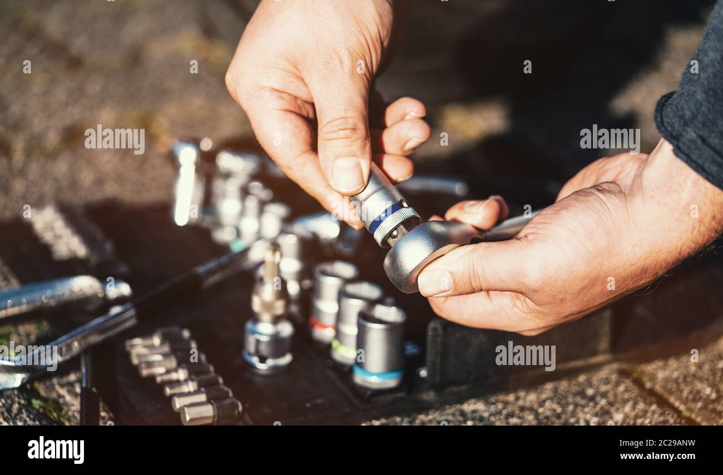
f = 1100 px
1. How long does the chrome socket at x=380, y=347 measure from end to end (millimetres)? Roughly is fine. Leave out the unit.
38
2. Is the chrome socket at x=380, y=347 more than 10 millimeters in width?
Yes.
